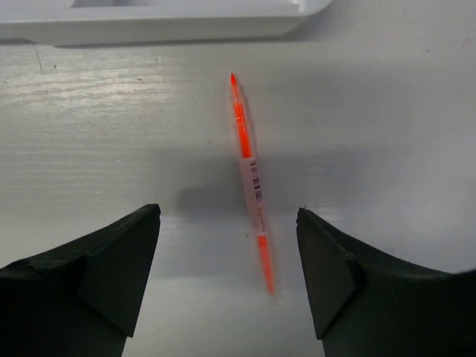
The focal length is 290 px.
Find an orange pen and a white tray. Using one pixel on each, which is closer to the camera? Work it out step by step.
Orange pen: at (248, 163), depth ≈ 16.6 cm
White tray: at (58, 22), depth ≈ 11.4 cm
Compare the depths: 11.4 < 16.6
Answer: white tray
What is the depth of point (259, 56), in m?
0.15
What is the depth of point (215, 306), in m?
0.19
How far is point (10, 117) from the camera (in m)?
0.15
